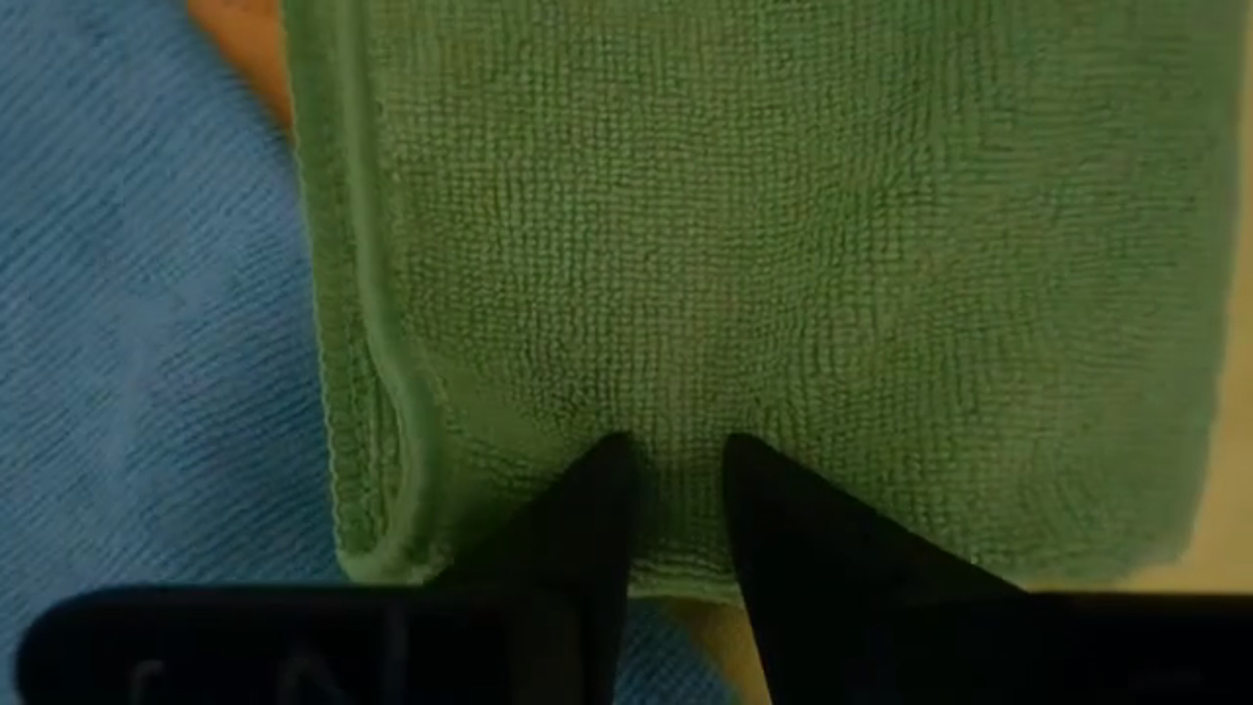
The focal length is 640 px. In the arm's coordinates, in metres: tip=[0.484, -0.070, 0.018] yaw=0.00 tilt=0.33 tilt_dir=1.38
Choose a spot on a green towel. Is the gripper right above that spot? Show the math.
Green towel: at (829, 226)
Going straight down, the gripper lands at: (690, 468)
Error right in the image ≈ 0.025 m
Error up in the image ≈ 0.042 m
Image right, in the arm's axes = (cos(yaw), sin(yaw)) = (cos(0.00), sin(0.00)) = (1.000, 0.000)
Image up, in the arm's axes = (-sin(yaw), cos(yaw)) = (0.000, 1.000)
Move = error right × image right + error up × image up = 0.025 × (1.000, 0.000) + 0.042 × (0.000, 1.000) = (0.025, 0.042) m
Target = tip + move = (0.484, -0.070) + (0.025, 0.042) = (0.509, -0.028) m
Distance to move = √(0.025² + 0.042²) = 0.049 m
Lined up (within 0.02 m)? 0.049 ≥ 0.02, so no
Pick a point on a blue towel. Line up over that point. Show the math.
Blue towel: at (163, 457)
Going straight down, the gripper lands at: (690, 468)
Error right in the image ≈ -0.088 m
Error up in the image ≈ 0.003 m
Image right, in the arm's axes = (cos(yaw), sin(yaw)) = (cos(0.00), sin(0.00)) = (1.000, 0.000)
Image up, in the arm's axes = (-sin(yaw), cos(yaw)) = (0.000, 1.000)
Move = error right × image right + error up × image up = -0.088 × (1.000, 0.000) + 0.003 × (0.000, 1.000) = (-0.088, 0.003) m
Target = tip + move = (0.484, -0.070) + (-0.088, 0.003) = (0.396, -0.067) m
Distance to move = √((-0.088)² + 0.003²) = 0.088 m
Lined up already (within 0.02 m)? 0.088 ≥ 0.02, so no
